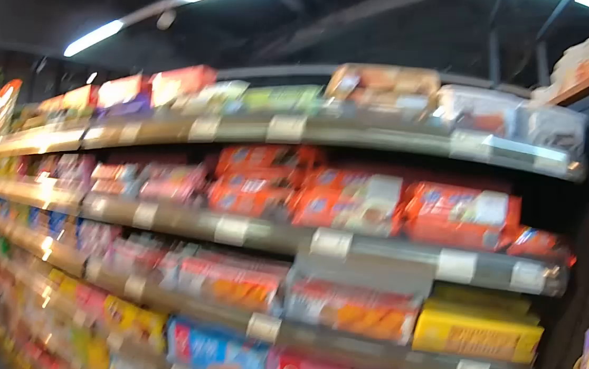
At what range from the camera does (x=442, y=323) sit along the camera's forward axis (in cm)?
51.7

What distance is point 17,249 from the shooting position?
1158mm

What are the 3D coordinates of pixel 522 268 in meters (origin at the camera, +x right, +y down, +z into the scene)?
(0.389, 0.123, 0.437)

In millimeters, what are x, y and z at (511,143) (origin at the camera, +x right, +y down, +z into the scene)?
(360, -82, 451)

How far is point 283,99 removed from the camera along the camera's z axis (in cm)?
63.0

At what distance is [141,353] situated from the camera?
2.630 feet

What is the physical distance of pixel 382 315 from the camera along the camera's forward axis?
22.42 inches

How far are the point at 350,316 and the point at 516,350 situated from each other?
350mm

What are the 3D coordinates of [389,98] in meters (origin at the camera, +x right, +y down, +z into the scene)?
(0.170, -0.159, 0.558)

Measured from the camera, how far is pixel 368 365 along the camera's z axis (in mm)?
581

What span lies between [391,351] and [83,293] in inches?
37.92

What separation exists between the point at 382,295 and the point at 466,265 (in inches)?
7.27

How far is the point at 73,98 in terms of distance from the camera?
2.00 metres

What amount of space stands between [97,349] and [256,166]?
2.904 feet

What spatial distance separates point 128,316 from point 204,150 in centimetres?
54.2

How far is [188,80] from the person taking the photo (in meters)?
1.63

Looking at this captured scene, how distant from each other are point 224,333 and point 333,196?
1.342 feet

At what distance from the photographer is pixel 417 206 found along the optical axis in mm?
534
